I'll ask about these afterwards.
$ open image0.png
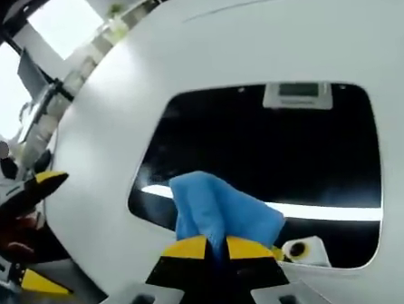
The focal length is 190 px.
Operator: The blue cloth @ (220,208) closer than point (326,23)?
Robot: Yep.
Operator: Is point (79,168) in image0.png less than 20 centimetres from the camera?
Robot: Nope.
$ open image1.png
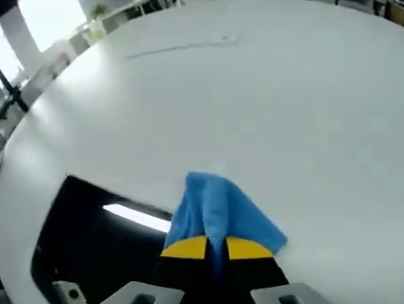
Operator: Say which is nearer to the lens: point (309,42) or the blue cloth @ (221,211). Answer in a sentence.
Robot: Of point (309,42) and the blue cloth @ (221,211), the lower depth value goes to the blue cloth @ (221,211).
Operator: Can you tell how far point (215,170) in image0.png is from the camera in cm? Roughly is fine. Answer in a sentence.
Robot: As far as I can tell, point (215,170) in image0.png is 16 centimetres from the camera.
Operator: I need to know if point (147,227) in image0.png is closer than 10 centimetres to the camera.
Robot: Nope.
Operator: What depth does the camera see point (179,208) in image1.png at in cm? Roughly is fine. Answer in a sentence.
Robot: The z-distance from the camera to point (179,208) in image1.png is 14 centimetres.
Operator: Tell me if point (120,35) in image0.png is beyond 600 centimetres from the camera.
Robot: Nope.
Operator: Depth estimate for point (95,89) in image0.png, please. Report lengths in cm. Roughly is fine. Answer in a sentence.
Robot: Point (95,89) in image0.png lies at roughly 49 centimetres from the camera.
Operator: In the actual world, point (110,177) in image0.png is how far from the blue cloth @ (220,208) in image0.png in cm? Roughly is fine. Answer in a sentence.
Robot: The segment joining point (110,177) in image0.png and the blue cloth @ (220,208) in image0.png has a length of 18 centimetres.
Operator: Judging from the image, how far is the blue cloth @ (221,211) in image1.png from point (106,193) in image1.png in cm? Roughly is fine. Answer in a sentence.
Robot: The real-world distance between the blue cloth @ (221,211) in image1.png and point (106,193) in image1.png is approximately 13 centimetres.
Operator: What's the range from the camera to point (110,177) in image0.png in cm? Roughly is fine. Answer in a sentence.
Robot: The camera is separated from point (110,177) in image0.png by 24 centimetres.
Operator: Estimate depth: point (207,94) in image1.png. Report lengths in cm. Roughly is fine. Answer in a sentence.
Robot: Looking through the camera, point (207,94) in image1.png is about 24 centimetres away.
